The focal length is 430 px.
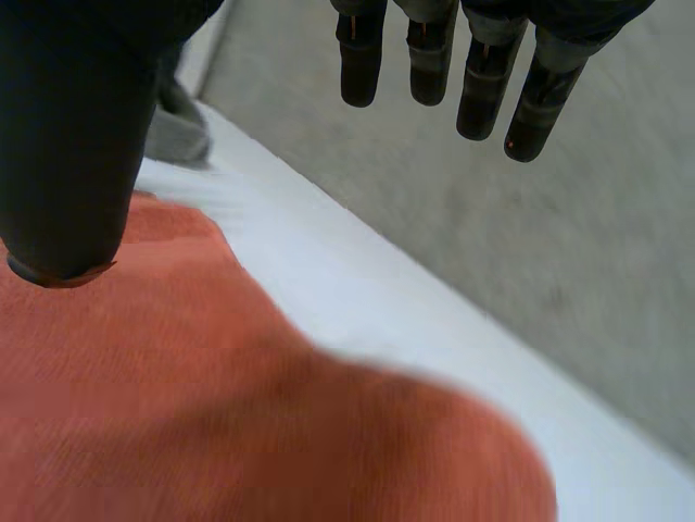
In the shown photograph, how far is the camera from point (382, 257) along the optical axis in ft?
1.918

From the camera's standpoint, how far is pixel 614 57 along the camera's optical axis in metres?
0.489

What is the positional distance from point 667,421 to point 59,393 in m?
0.587

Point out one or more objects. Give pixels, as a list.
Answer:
- towel (218, 404)

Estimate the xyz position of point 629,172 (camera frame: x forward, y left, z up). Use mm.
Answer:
(488, -329, 98)

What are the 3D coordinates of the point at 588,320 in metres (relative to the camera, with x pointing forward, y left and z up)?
(0.520, -0.299, -0.077)

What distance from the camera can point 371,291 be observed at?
46.4 centimetres

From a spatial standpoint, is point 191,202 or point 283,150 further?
point 283,150

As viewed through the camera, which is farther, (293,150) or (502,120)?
(293,150)

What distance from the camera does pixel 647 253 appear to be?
482 mm

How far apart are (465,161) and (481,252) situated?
12.9 cm

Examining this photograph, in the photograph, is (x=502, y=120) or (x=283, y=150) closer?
(x=502, y=120)

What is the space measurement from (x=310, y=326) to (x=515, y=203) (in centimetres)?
35.4

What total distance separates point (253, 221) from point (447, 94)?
0.337 meters

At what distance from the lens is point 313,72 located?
73.3 centimetres

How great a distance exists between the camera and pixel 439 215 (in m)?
0.620

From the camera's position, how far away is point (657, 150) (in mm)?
472

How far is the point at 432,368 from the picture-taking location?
385 millimetres
